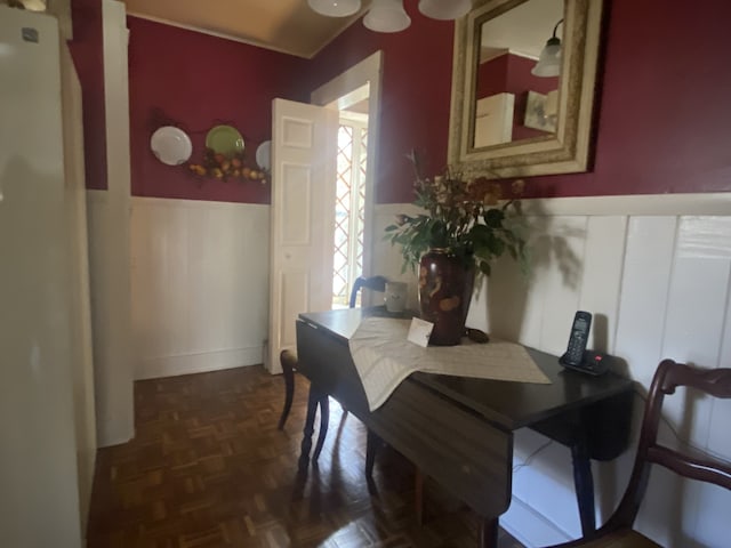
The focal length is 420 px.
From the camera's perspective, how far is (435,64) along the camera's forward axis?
1.90 m

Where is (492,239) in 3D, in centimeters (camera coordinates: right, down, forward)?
(41, -11, 133)

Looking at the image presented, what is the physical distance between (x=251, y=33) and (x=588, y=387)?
2.91 metres

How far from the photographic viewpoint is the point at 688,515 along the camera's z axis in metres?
1.07

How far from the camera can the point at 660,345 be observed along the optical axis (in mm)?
1109

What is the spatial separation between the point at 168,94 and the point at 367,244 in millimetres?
1685

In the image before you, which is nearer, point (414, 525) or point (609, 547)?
point (609, 547)

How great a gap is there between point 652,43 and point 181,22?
270 cm

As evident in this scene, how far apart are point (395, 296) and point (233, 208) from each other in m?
1.67

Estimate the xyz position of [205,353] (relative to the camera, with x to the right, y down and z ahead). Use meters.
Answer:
(-1.17, 0.58, 3.03)

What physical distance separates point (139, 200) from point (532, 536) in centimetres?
278

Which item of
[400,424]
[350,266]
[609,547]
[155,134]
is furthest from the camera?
[350,266]

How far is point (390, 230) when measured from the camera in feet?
5.51

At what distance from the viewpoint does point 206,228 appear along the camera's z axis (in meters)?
2.93

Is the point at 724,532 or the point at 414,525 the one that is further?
the point at 414,525

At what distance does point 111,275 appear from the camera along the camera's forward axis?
199cm

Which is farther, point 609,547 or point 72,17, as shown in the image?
point 72,17

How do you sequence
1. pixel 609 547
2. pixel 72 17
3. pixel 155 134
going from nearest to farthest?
pixel 609 547 → pixel 72 17 → pixel 155 134

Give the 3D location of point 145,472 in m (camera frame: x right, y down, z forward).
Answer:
(-0.96, 0.87, 1.83)

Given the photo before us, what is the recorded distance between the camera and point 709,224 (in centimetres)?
101

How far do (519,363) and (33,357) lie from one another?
1379 mm

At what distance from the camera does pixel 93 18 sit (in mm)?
1885

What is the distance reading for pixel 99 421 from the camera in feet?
6.61
